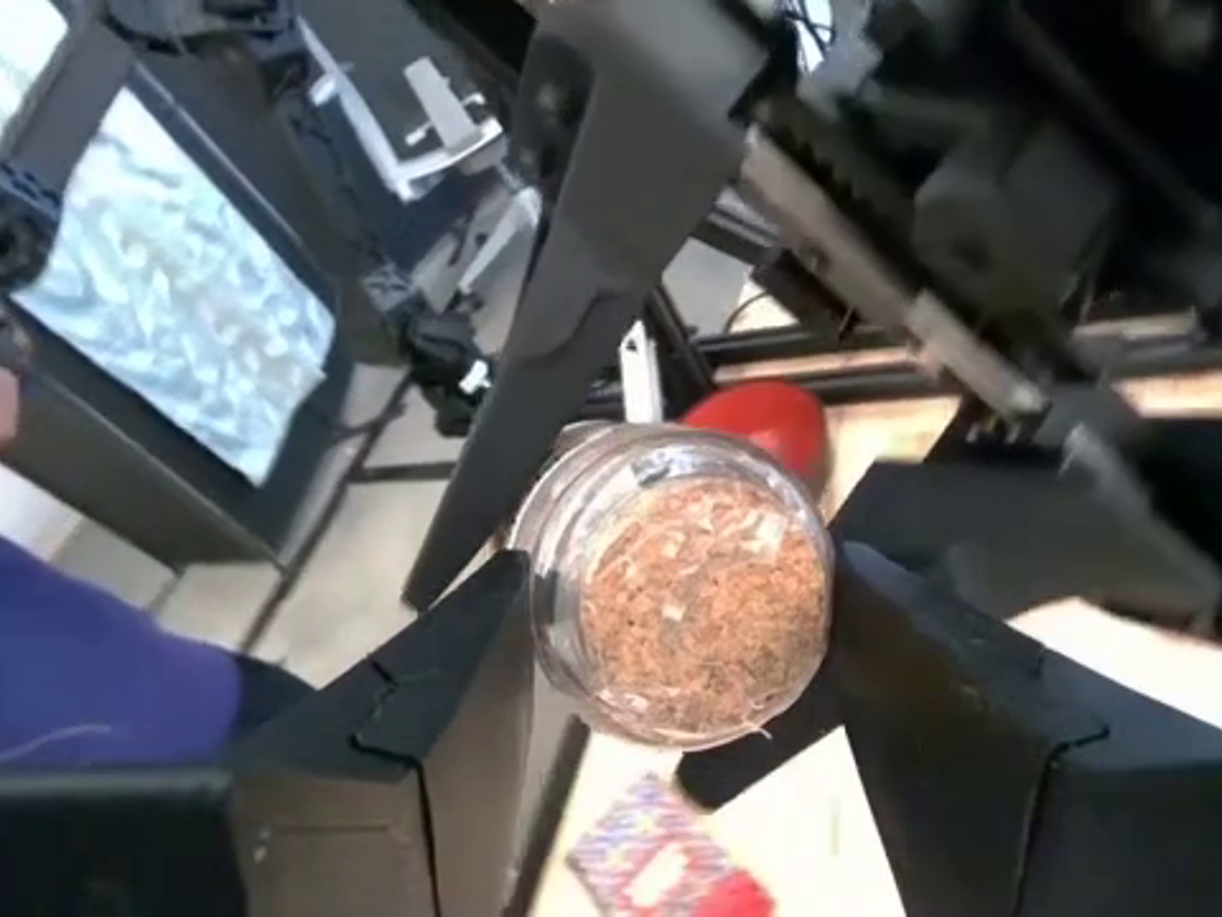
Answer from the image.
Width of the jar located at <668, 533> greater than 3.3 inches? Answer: nope
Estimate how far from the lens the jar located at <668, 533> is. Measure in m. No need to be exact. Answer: Roughly 0.10 meters.
